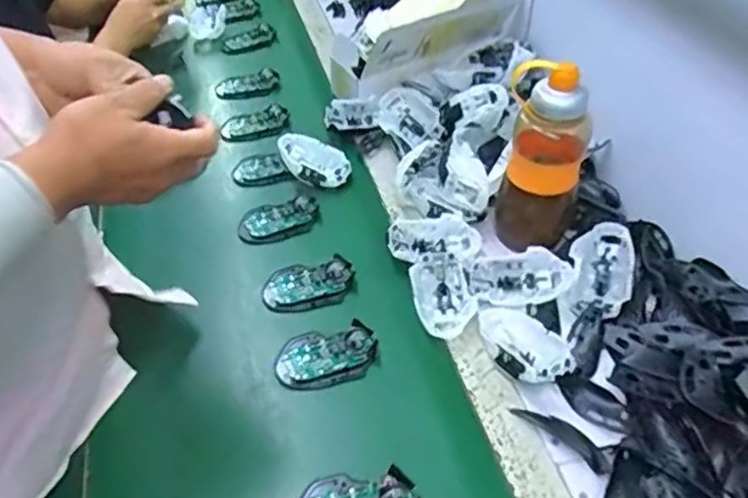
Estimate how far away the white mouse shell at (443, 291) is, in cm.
74.8
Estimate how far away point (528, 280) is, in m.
0.735
